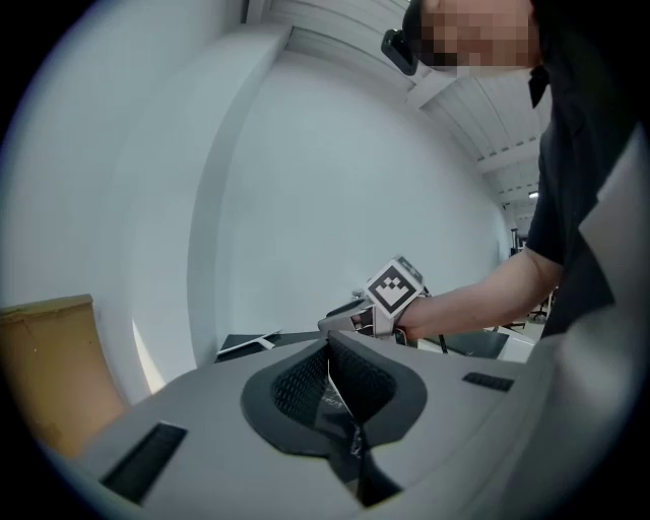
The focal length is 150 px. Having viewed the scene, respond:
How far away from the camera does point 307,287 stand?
550 millimetres

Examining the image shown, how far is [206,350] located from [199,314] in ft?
0.39

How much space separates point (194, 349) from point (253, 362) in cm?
38.1

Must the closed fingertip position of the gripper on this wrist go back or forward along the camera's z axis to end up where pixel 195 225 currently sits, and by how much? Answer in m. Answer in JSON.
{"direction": "forward", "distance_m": 0.190}

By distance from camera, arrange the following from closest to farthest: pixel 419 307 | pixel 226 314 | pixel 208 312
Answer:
pixel 419 307 < pixel 208 312 < pixel 226 314

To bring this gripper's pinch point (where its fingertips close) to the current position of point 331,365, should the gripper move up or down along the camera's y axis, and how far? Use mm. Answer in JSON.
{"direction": "down", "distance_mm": 21}

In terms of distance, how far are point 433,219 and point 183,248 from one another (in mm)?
1149

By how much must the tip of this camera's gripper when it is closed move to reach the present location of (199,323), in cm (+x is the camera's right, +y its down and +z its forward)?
(-33.8, 11.4, 20.7)

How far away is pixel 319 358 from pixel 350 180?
696mm

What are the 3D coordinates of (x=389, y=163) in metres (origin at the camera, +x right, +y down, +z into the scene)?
(0.347, -0.529, 0.724)

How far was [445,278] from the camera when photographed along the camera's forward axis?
0.84 metres

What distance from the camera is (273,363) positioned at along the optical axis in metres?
0.07

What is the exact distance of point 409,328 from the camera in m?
0.21

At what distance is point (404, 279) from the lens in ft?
0.63

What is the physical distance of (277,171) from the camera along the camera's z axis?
523mm

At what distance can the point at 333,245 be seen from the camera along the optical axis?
0.59 m

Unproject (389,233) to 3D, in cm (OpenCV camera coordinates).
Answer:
(30.1, -12.5, 69.0)

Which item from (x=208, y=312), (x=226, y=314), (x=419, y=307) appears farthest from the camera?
(x=226, y=314)

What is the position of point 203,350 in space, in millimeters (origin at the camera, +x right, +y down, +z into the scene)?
(-334, 251, 316)

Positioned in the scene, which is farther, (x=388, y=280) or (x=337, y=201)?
(x=337, y=201)

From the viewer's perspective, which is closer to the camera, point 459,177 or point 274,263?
point 274,263

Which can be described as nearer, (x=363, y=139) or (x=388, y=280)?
(x=388, y=280)

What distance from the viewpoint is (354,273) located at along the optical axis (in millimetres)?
620

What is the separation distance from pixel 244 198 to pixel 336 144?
0.49 m

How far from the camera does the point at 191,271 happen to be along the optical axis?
11.52 inches

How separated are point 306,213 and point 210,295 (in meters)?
0.43

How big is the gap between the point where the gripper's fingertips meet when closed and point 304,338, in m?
0.47
